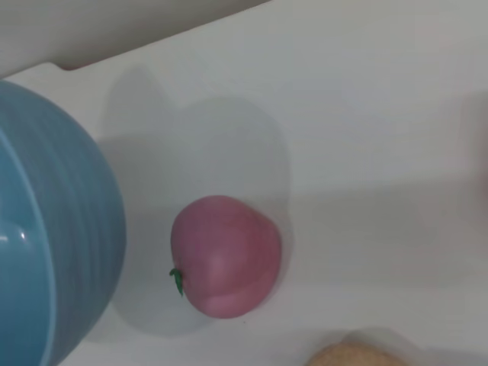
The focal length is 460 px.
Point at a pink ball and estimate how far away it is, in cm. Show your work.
Position in the image: (225, 255)
Opposite edges: (226, 197), (226, 318)
Size in the image = 318 - 197 = 121 px
Actual size: about 6.2 cm
Distance = focal length * actual size / size in the image = 460 * 6.2 / 121 = 23.6 cm
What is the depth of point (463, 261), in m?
0.219
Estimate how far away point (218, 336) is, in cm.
26.7
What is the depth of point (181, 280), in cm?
23.9
